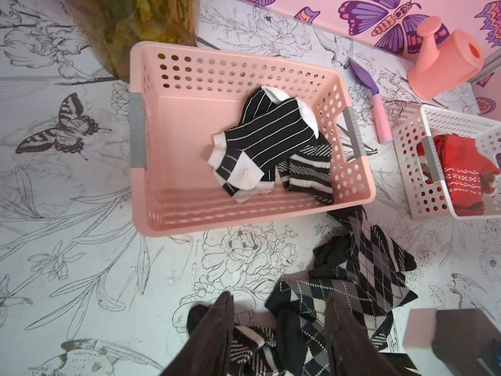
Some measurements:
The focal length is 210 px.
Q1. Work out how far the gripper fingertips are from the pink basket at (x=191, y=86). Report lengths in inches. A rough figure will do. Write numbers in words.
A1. Twelve inches

